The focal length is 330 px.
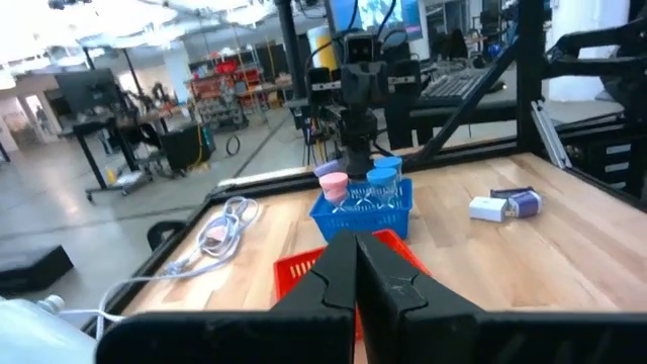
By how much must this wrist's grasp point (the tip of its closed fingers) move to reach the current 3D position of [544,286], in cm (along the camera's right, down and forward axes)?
(22.4, 9.0, 23.8)

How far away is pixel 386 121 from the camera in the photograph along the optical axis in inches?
40.43

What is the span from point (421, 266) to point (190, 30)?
520.2cm

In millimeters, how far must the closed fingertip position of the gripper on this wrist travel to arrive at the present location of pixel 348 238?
14

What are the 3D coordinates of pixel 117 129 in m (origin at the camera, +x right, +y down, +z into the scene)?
(-2.447, -0.647, 3.808)

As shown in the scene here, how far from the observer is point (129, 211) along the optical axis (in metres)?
3.33

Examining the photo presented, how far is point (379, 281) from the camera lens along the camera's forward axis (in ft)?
0.24

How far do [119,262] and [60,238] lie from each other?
1.19 meters

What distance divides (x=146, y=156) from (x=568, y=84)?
516.7 centimetres

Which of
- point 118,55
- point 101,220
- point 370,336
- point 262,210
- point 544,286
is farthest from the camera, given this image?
point 118,55

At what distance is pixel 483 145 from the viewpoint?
73.2 centimetres

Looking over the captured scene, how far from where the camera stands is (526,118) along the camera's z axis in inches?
26.59

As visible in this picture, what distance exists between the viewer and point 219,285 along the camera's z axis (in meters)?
0.47

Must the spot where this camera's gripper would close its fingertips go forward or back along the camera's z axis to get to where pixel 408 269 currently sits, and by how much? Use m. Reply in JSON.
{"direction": "back", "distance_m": 0.033}

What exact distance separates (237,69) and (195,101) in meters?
0.78

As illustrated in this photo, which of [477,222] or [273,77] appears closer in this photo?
[477,222]

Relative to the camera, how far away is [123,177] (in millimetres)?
4047

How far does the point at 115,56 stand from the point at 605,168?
548.1 cm

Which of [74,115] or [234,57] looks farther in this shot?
[234,57]

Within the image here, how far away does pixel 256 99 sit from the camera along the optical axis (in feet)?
16.40

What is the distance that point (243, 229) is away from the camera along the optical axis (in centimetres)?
61.9

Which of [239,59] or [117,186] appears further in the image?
[239,59]

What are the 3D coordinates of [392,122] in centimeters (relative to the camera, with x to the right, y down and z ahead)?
(20.7, -19.4, 102.2)

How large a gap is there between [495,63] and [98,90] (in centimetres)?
401.1

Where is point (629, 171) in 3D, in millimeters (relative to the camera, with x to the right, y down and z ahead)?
(644, -29, 689)

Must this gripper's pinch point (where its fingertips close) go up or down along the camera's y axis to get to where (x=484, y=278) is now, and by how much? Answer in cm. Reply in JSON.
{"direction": "down", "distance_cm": 8.9}

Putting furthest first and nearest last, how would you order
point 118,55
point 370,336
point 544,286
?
point 118,55 > point 544,286 > point 370,336
